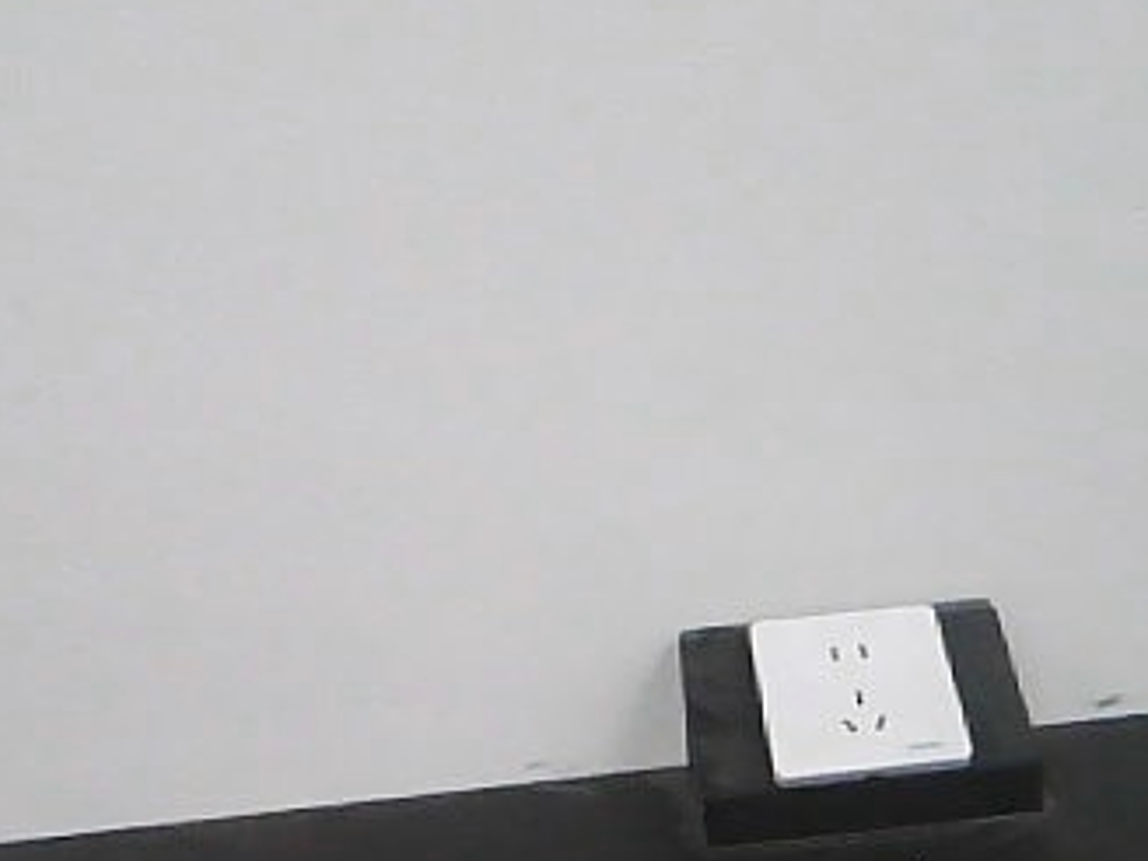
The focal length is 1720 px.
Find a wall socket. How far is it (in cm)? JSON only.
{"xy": [859, 684], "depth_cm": 76.6}
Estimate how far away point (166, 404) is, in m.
0.738
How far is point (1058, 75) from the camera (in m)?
0.723
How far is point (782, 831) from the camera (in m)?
0.738
